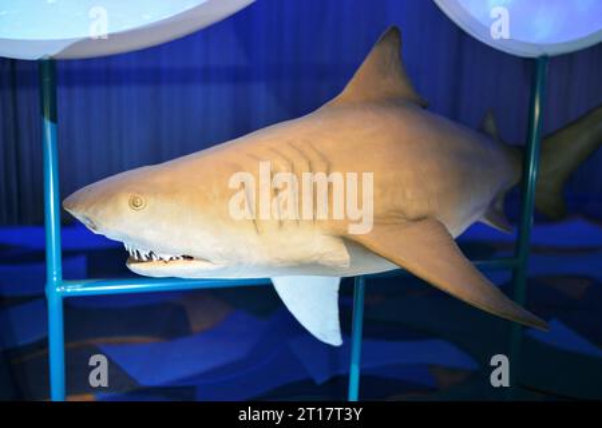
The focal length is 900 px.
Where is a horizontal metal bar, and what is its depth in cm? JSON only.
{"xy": [213, 282], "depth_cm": 268.2}
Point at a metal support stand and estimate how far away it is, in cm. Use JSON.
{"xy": [163, 286], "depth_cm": 263.7}
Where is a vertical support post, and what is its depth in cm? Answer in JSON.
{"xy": [52, 225], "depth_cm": 254.6}
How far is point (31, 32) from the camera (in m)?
2.126
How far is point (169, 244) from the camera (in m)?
2.074
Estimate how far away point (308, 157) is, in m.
2.199
